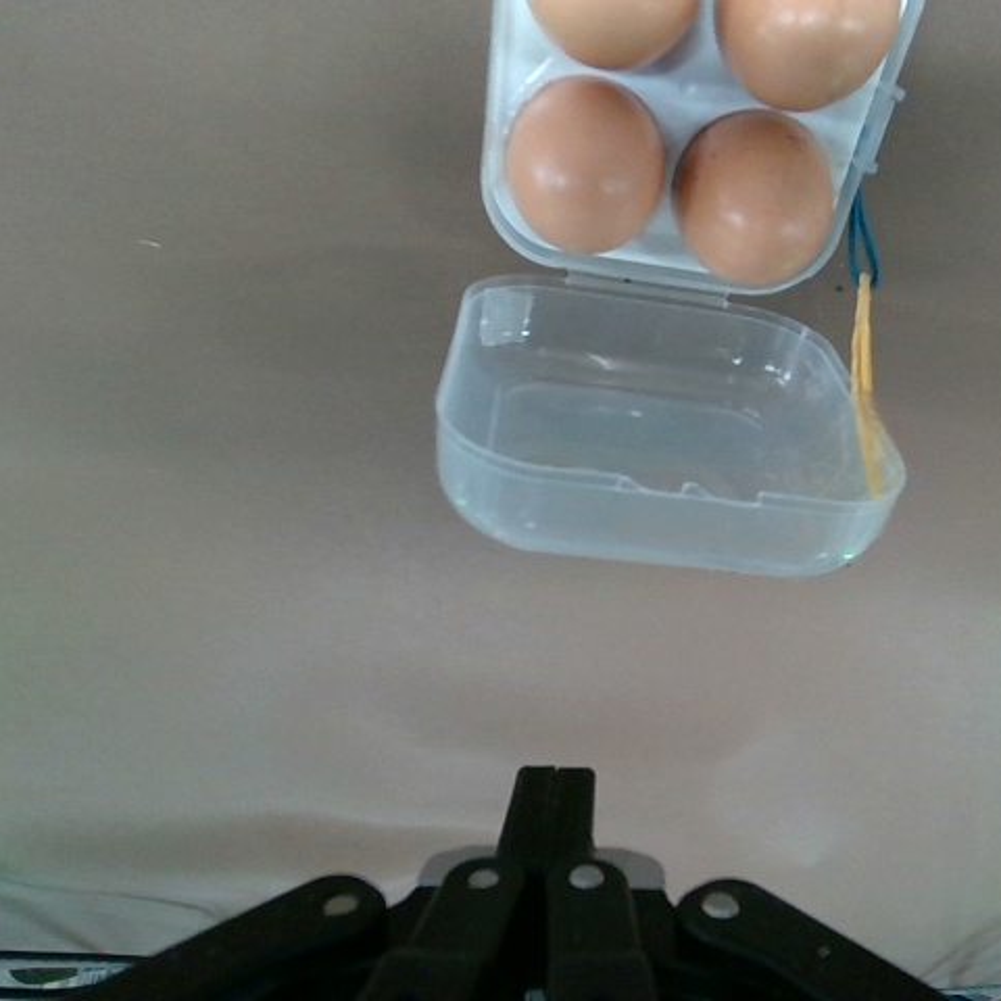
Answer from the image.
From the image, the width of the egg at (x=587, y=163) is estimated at 4.2 centimetres.
